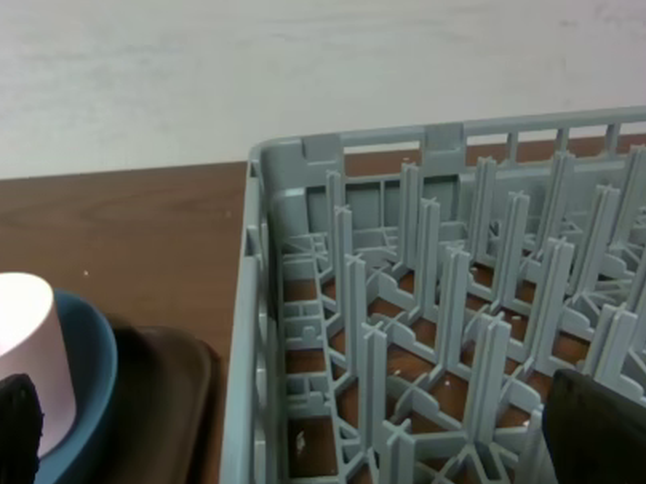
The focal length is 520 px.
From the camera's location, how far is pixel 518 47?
559 mm

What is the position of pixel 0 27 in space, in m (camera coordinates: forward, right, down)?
(0.515, -0.342, -0.228)

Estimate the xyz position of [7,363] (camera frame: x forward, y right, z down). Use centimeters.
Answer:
(22.4, -14.3, 5.5)

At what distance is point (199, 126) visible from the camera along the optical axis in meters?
0.581

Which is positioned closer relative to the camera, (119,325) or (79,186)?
(119,325)

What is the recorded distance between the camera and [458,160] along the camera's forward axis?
41.2 cm

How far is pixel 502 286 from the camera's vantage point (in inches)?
14.23

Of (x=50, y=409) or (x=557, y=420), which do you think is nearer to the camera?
(x=557, y=420)

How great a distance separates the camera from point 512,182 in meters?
0.411

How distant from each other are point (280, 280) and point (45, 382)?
0.180m

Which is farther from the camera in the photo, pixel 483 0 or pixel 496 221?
pixel 483 0

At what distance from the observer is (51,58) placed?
0.534 meters

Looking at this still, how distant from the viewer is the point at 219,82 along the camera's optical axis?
0.557 meters

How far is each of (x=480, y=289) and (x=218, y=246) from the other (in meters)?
0.220

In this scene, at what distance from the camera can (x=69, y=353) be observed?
306 millimetres

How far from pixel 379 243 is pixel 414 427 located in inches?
6.88

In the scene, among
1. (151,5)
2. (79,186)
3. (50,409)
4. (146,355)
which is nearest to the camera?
(50,409)

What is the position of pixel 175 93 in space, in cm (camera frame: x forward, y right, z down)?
(56.1, -16.4, -16.5)

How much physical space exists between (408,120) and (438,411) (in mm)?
385

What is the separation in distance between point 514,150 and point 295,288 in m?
0.199

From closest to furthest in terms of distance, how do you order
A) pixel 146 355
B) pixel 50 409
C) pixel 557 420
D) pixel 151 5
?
pixel 557 420
pixel 50 409
pixel 146 355
pixel 151 5

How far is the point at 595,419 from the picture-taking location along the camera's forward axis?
85 mm

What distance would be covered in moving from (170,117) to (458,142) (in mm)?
330
